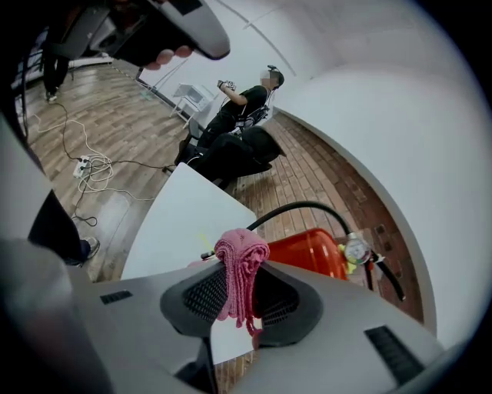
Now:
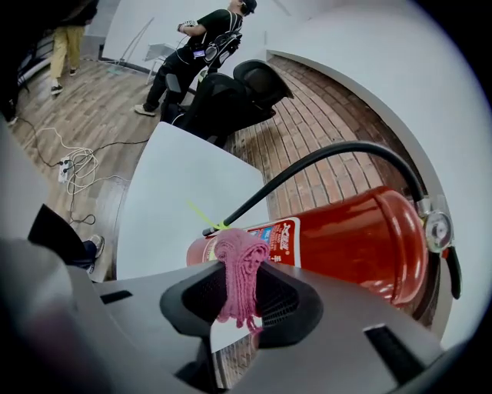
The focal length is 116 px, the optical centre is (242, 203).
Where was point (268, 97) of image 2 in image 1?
[266, 156]
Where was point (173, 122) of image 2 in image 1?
[188, 162]
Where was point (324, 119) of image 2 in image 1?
[310, 174]
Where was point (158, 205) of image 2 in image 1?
[168, 227]
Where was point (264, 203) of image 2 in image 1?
hidden
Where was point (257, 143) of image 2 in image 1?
[254, 189]
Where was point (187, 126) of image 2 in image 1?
[199, 168]
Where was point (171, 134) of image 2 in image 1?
[185, 173]
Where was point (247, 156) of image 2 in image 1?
[245, 199]
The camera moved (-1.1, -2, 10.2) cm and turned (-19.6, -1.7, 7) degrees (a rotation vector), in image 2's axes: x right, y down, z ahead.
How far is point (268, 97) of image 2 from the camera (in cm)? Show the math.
Match in image 1: (266, 156)
Lens distortion: too large to triangulate
Depth by eye ≈ 42.8 cm
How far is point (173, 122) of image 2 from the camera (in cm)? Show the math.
Match in image 1: (188, 162)
Lens distortion: too large to triangulate
Depth by eye ≈ 55.7 cm
